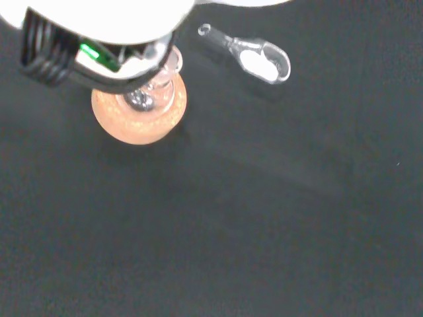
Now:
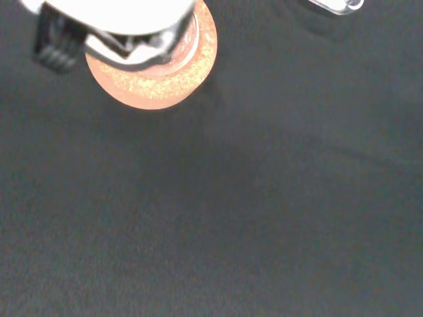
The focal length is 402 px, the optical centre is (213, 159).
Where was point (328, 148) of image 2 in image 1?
[268, 178]
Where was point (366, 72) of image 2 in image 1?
[294, 125]
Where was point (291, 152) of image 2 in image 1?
[240, 179]
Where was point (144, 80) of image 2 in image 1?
[135, 122]
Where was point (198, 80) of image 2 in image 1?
[173, 123]
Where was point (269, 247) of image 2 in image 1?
[224, 249]
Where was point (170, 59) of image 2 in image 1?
[154, 108]
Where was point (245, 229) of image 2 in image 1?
[206, 235]
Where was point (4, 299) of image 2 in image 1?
[23, 280]
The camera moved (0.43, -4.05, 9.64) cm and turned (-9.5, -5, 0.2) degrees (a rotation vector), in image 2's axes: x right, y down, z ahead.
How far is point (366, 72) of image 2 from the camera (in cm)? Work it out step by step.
In image 1: (294, 125)
Lens distortion: small
Corrected for the turn = (294, 125) rotated by (9.5, 5, -0.2) degrees = (334, 54)
Disparity in x = 334 - 366 = -32 px
Pixels from centre = 334 - 213 = 121 px
Depth = (focal length · move right - pixels from centre · move ahead) / disparity = (402 · 0.43 - 121 · 9.64) / (-32) = (172.86 - 1166.44) / (-32) = -993.58 / (-32) = 31.0 cm
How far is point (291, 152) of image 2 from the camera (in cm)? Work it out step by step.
In image 1: (240, 179)
Lens distortion: small
Corrected for the turn = (240, 179) rotated by (9.5, 5, -0.2) degrees = (276, 112)
Disparity in y = 112 - 152 = -40 px
Pixels from centre = 112 - 159 = -47 px
Depth = (focal length · move down - pixels from centre · move ahead) / disparity = (402 · (-4.05) - (-47) · 9.64) / (-40) = (-1628.1 - (-453.08)) / (-40) = -1175.02 / (-40) = 29.4 cm
